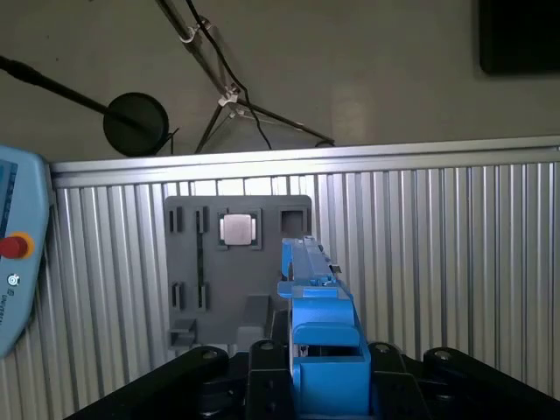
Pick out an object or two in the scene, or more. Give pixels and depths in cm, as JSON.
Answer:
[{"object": "disk", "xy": [317, 328], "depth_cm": 10.5}, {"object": "grey fixture", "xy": [197, 263], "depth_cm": 48.2}]

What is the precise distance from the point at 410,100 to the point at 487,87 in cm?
29.1

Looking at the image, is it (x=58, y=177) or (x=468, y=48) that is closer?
(x=58, y=177)

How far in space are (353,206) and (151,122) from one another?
972 millimetres

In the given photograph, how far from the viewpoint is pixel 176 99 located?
124.9 centimetres

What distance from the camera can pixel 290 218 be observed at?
1.578ft

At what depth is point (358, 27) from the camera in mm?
1246

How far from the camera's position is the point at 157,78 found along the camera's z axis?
4.081 ft

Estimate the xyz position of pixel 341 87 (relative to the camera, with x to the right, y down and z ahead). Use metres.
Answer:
(0.226, -0.461, 1.254)

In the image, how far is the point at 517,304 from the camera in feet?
1.66

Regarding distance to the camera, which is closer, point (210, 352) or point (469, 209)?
point (210, 352)

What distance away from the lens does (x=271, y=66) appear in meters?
1.25

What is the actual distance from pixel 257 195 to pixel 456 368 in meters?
0.40

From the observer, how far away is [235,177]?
0.49 metres

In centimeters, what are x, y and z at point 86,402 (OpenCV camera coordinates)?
(-28.6, 27.9, 50.8)

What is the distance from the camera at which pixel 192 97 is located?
1249 millimetres

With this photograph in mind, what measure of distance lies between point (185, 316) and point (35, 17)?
1.34 m

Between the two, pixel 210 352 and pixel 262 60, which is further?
pixel 262 60
